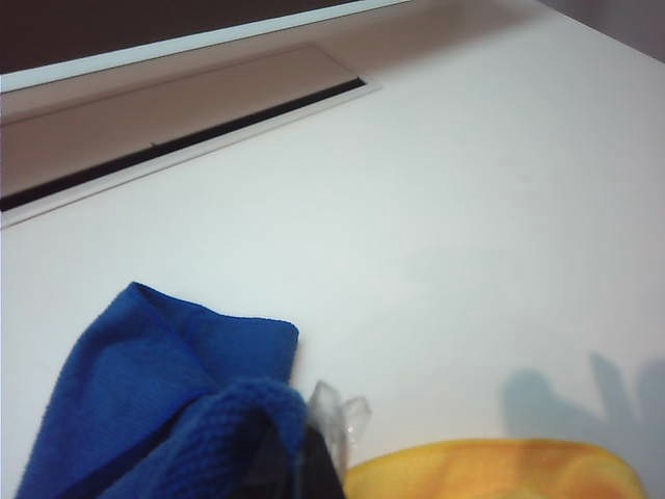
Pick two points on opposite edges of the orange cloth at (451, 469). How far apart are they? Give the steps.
Physical size ≈ 14.8 cm
Edges: (351, 469), (631, 469)
Size in pixels = 631 - 351 = 280 px
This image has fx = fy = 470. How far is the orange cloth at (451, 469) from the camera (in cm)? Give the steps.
Depth = focal length * physical size / size in pixels = 470 * 14.8 / 280 = 24.8 cm
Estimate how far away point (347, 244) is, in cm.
36.3
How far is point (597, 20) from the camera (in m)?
0.896
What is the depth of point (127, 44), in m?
0.442
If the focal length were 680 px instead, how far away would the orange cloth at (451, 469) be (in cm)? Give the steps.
Depth = focal length * physical size / size in pixels = 680 * 14.8 / 280 = 35.9 cm
